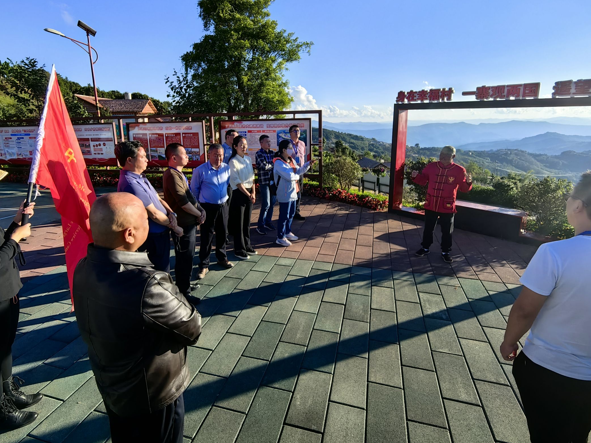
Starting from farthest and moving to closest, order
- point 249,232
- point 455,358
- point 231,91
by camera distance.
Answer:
1. point 231,91
2. point 249,232
3. point 455,358

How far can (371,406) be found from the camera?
2.73 metres

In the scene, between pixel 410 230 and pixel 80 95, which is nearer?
pixel 410 230

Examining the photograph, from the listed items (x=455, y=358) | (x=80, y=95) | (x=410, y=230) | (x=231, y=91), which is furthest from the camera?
(x=80, y=95)

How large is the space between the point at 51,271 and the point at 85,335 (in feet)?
14.3

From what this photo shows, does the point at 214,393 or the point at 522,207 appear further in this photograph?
the point at 522,207

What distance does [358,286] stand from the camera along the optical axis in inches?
179

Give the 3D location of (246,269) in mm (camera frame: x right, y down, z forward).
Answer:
(-772, 681, 4939)

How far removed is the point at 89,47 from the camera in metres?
11.2

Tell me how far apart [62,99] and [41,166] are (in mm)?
808

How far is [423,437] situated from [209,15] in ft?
76.0

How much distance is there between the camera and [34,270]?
4853 mm

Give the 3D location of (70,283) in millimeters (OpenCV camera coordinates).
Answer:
(-2202, 574, 3081)

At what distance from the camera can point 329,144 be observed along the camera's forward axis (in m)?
43.3

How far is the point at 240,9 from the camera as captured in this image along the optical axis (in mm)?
19424

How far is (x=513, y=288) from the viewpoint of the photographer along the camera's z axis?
459 cm

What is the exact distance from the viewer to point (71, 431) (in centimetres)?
239

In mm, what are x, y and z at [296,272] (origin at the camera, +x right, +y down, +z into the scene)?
(-11, 713, 4897)

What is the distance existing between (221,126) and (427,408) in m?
8.55

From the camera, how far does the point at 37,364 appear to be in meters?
3.02

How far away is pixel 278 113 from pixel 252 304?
6132 millimetres

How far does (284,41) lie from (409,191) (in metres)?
14.5

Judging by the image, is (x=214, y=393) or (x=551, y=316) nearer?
(x=551, y=316)
